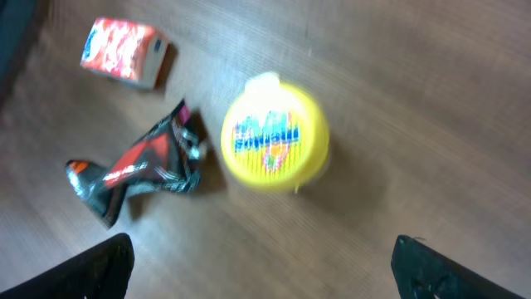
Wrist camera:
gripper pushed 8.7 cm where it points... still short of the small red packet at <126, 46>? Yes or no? Yes
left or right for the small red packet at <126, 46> left
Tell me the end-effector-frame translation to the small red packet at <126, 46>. 12.4 cm left, 5.5 cm up, 18.4 cm forward
